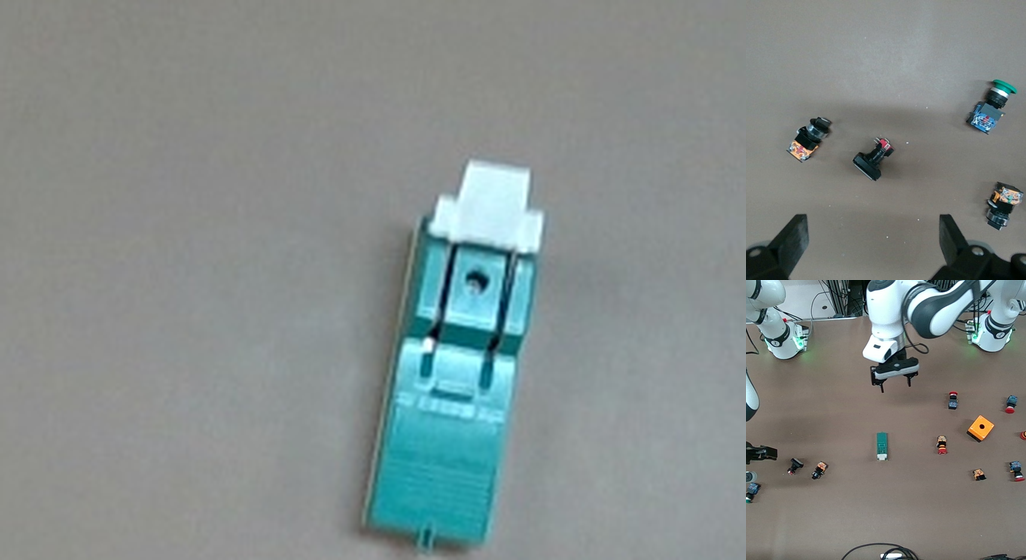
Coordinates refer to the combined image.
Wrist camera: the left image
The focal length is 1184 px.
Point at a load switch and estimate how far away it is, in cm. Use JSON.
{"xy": [458, 382], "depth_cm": 43.0}
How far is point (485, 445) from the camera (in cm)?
42.7
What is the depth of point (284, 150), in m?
0.478
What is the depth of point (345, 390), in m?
0.462
